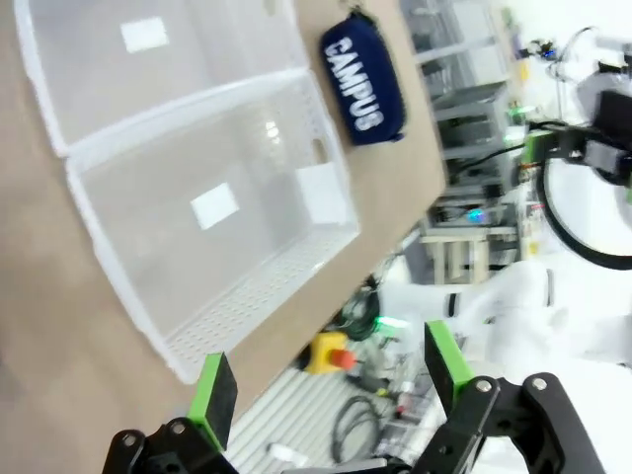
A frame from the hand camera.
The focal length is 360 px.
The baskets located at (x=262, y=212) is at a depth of 43.4 centimetres.
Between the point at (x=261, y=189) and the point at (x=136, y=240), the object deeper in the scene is the point at (x=261, y=189).
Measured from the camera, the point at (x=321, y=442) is 73.0 centimetres away.
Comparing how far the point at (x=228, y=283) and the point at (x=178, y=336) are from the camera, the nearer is the point at (x=178, y=336).
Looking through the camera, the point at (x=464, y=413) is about 8.1 centimetres away.
